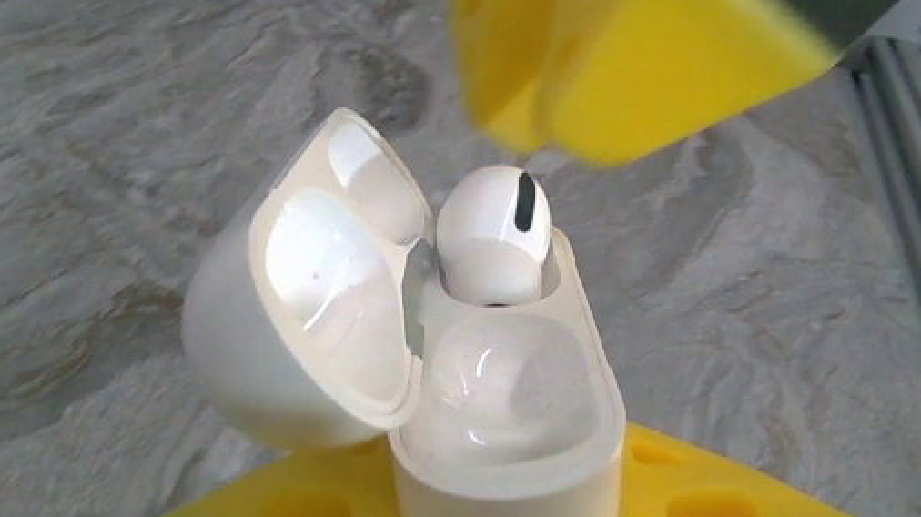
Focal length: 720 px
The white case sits sixty millimetres from the camera.
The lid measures twenty-one millimetres across.
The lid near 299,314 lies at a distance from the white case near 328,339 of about three millimetres.
